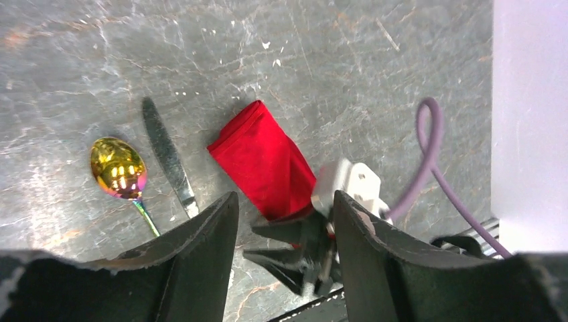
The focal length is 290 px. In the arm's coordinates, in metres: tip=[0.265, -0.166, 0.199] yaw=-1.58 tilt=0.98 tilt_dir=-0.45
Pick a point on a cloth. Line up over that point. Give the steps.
Cloth: at (255, 152)
Spot straight below the gripper: (190, 174)
Offset right in the image ≈ 0.064 m
Offset up in the image ≈ 0.023 m
Image right, in the arm's axes = (cos(yaw), sin(yaw)) = (cos(-1.58), sin(-1.58)) = (-0.009, -1.000)
Image up, in the arm's axes = (-sin(yaw), cos(yaw)) = (1.000, -0.009)
Move = offset right × image right + offset up × image up = 0.064 × (-0.009, -1.000) + 0.023 × (1.000, -0.009) = (0.022, -0.064) m
Target = tip + move = (0.265, -0.166) + (0.022, -0.064) = (0.287, -0.230) m
Length of the move = √(0.022² + (-0.064)²) = 0.068 m
Lined up before moving (within 0.02 m)? 0.068 ≥ 0.02, so no
